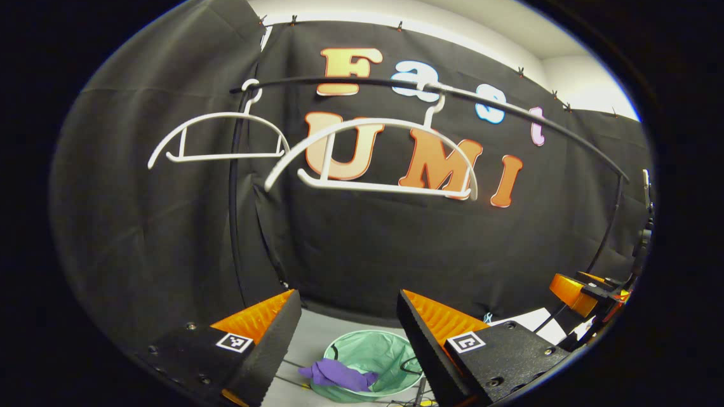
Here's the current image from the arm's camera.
How far is the grey floor located at <319, 333> from me, looking through this camera (centimetres)? Roughly is fine. Digits only.

97

Where along the depth axis is the laundry hamper located at <389, 352>, counting from the camera (centimetres)? Roughly is fine. Digits only.

62

What is the distance between the spot at <410, 260> and the spot at <430, 216>, measured point to point (centimetres)? Roughly is fine. Digits only.

29

What is the direct line distance between the grey floor located at <319, 333> and the laundry hamper located at <389, 352> (centimetres)? Roughly is fine. Digits only.

55

What depth would a depth sensor at the camera report for the spot at <430, 216> (centimetres)? Roughly is fine. Digits only.

89

